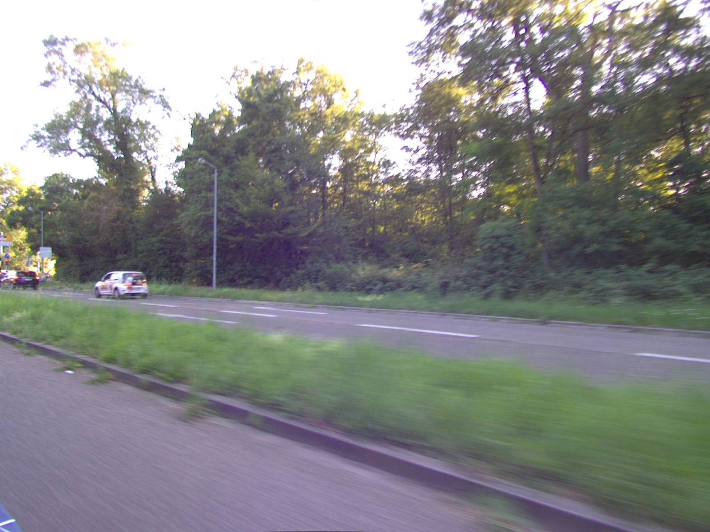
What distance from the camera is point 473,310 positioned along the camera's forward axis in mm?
14197

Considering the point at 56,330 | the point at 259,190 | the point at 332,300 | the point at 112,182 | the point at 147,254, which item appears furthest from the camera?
the point at 112,182

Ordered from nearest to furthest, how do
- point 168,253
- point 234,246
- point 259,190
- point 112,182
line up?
1. point 259,190
2. point 234,246
3. point 168,253
4. point 112,182

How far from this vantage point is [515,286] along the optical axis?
18456 mm

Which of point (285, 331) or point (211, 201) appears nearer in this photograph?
point (285, 331)

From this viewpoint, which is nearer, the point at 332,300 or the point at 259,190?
the point at 332,300

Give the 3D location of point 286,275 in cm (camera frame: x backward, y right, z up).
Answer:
(-2780, -439, -57)

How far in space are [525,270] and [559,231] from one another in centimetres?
200

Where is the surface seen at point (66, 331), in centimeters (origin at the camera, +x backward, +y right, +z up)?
(-797, -546, -121)

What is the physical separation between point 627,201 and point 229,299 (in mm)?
17981

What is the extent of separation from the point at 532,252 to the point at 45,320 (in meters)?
18.9

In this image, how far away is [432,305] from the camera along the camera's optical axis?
51.9ft

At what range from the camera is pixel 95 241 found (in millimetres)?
38258

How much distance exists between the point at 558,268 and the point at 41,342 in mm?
18680

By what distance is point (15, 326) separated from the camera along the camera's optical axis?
982 cm

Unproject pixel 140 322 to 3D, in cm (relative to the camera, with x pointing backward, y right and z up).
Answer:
(-942, -474, -120)

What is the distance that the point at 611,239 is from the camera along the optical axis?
18.0 m

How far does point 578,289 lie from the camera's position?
17803 mm

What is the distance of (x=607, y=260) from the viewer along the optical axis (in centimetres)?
1924

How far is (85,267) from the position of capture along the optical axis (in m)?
43.8

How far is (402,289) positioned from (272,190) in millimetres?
9435

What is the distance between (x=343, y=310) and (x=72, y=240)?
36.1 meters
